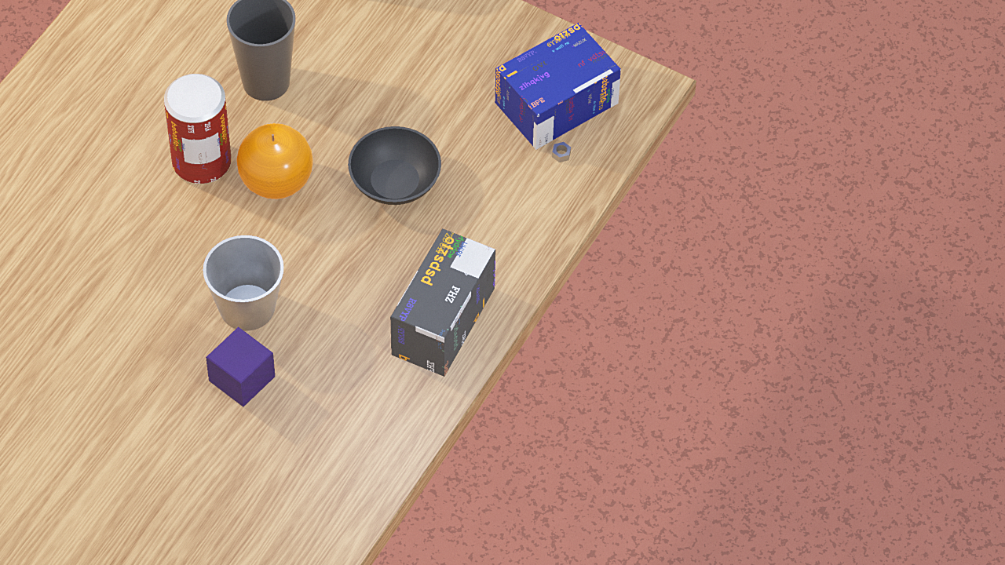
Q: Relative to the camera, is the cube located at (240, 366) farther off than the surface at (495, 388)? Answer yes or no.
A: no
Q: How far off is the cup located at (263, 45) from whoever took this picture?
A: It's about 3.32 m away.
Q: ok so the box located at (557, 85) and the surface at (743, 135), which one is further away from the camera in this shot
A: The surface at (743, 135) sits farther back.
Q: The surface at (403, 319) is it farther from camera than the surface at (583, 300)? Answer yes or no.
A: no
